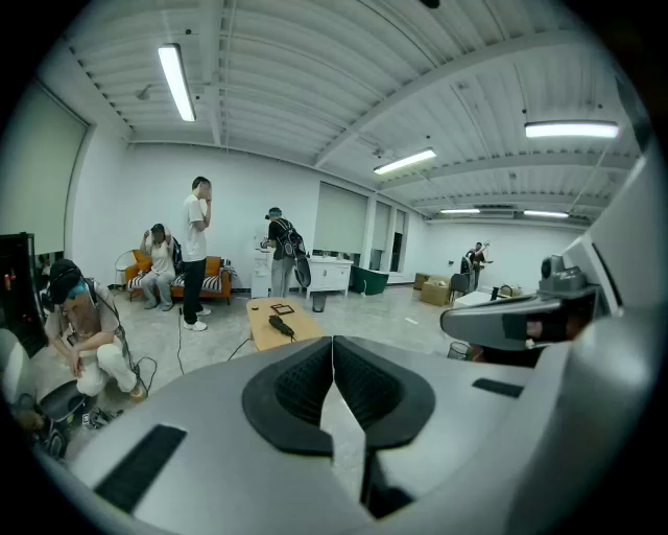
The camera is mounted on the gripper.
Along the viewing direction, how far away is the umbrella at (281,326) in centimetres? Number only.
103
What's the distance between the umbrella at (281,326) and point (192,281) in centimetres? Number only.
124
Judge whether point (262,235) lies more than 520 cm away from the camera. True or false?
False
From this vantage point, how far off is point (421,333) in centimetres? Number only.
197
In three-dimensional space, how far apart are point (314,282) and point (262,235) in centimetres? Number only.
130
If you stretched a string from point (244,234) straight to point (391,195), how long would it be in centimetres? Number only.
402
